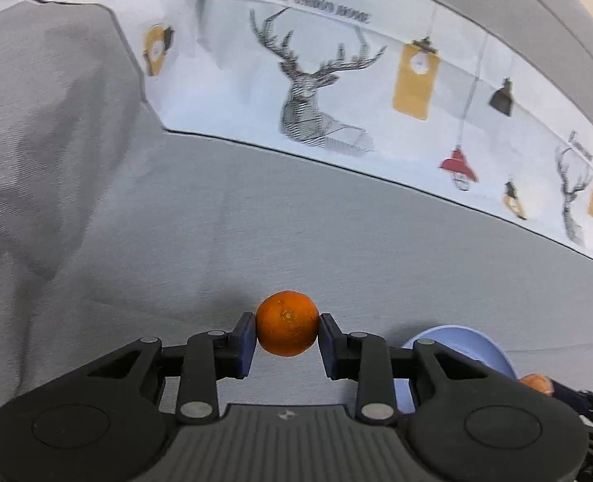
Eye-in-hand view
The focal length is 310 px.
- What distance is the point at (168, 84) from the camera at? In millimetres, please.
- Approx. 309 mm
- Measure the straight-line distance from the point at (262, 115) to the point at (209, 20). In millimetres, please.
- Approx. 163 mm
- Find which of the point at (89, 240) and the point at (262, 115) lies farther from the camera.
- The point at (262, 115)
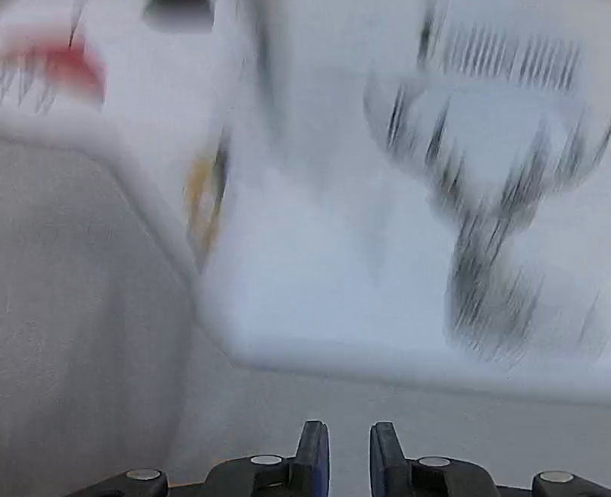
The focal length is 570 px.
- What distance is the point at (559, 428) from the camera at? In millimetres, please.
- Approx. 308 mm
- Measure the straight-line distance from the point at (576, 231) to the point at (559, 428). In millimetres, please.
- Approx. 153 mm
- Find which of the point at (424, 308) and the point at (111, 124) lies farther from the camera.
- The point at (424, 308)
